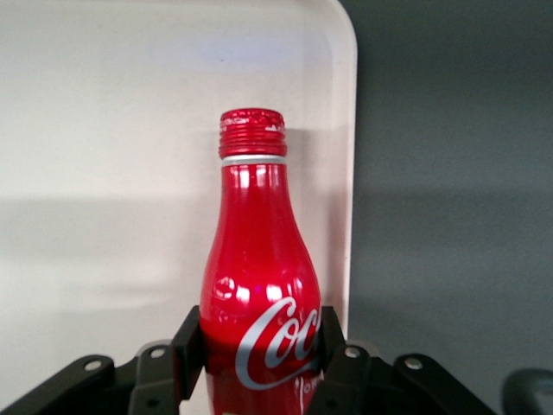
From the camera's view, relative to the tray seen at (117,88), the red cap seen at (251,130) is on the right.
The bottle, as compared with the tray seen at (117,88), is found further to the right in the image.
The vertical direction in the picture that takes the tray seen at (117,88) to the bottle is down.
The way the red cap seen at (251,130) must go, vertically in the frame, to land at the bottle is down.
